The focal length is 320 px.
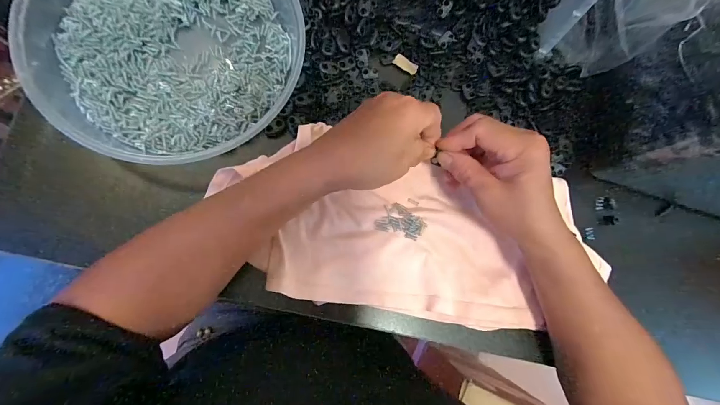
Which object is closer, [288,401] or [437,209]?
[437,209]

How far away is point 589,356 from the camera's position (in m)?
0.279

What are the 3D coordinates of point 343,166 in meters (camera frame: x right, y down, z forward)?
(-0.012, -0.026, 0.233)

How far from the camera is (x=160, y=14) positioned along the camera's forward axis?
30.7cm

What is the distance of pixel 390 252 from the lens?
0.303 m

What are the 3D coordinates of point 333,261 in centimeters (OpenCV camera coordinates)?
(-2.4, 5.4, 29.1)

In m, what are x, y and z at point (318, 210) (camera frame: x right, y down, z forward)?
(-0.039, 0.007, 0.298)

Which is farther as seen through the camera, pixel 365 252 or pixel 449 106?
pixel 449 106

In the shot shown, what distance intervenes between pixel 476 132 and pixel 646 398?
0.846 ft

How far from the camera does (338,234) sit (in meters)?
0.298

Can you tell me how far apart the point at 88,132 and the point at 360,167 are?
24.3 cm

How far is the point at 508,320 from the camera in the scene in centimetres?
30.3

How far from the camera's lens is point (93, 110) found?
28.4 cm

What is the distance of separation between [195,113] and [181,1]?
11.9 centimetres

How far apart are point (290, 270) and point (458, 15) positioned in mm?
311

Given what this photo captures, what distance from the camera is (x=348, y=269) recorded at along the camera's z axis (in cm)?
29.3

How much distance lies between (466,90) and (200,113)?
0.268 m

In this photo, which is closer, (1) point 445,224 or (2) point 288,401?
(1) point 445,224

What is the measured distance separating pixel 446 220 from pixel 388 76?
0.528ft

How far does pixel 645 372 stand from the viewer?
258mm

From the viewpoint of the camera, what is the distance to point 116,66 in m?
0.296
